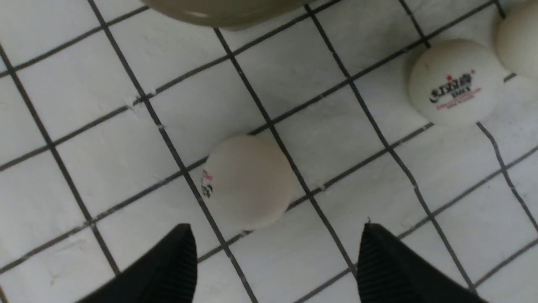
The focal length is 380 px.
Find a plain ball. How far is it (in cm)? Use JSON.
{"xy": [247, 178], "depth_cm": 15.0}
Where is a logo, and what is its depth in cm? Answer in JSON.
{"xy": [456, 89], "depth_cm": 16.5}
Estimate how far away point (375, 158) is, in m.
0.192
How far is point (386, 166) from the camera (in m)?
0.192
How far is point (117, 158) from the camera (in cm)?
17.9
